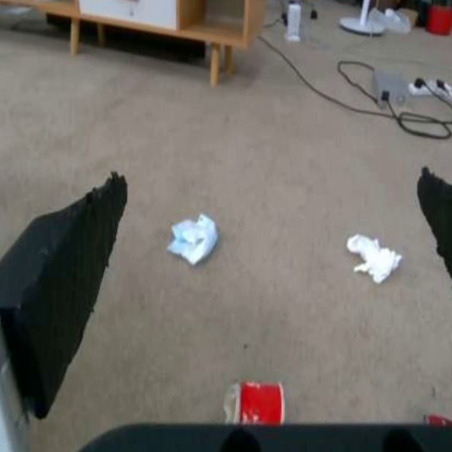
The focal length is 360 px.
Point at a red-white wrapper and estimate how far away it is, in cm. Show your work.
Pixel: (254, 403)
Endpoints: (224, 402), (284, 404)
Size in the image = √((284 − 224)² + (404 − 402)²) = 60 px
Actual size ≈ 8.8 cm
Distance from the camera = focal length × actual size / size in the image = 360 × 8.8 / 60 = 52.8 cm
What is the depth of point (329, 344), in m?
0.62
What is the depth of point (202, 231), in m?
0.79
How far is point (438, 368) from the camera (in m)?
0.61
